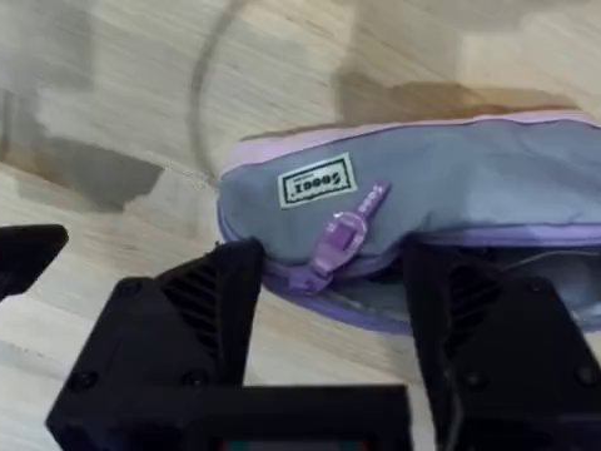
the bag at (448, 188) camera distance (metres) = 0.214
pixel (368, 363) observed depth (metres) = 0.336
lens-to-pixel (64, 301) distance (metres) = 0.333
